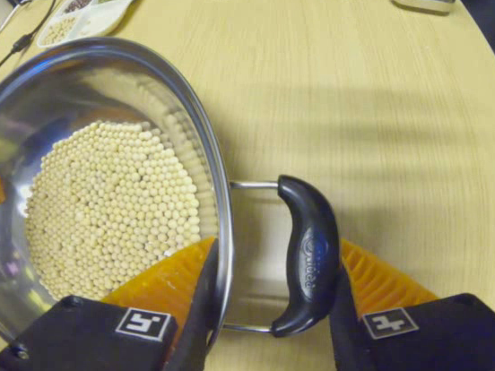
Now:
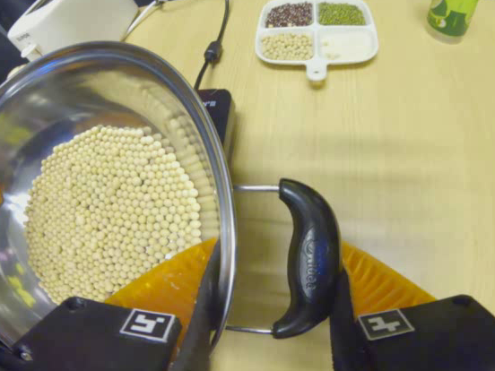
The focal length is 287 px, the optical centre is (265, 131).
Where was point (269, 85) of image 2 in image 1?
hidden
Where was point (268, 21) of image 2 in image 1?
[66, 9]
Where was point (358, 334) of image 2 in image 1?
on the gripper
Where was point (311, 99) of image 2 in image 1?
hidden
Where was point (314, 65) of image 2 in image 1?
hidden
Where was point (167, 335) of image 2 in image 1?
on the gripper
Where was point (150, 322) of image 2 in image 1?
on the gripper
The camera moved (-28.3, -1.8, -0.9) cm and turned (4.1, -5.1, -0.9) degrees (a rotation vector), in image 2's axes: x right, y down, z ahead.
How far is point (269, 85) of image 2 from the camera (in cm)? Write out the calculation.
In image 1: hidden, so can't triangulate
Depth by eye ≈ 34.1 cm
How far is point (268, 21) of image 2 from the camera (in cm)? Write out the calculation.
In image 1: (66, 9)
Lens distortion: too large to triangulate
Depth by eye ≈ 38.4 cm
